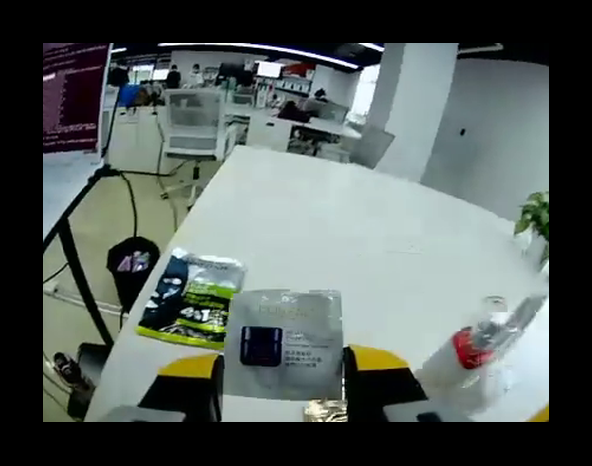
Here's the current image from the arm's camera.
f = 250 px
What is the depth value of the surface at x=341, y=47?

4.09 m

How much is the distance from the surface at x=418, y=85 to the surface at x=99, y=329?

3.41 m

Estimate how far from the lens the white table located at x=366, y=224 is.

0.61 m

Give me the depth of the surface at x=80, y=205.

1.60 m

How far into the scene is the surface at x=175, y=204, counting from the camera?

1.94 m

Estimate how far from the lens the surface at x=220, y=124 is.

1.68 m

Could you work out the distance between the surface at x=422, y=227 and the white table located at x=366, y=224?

0.22 m

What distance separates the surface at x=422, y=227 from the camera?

0.68 m

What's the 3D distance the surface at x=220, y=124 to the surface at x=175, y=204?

0.78 m

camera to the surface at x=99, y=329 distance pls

0.56 m

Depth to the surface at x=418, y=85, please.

2.32 m

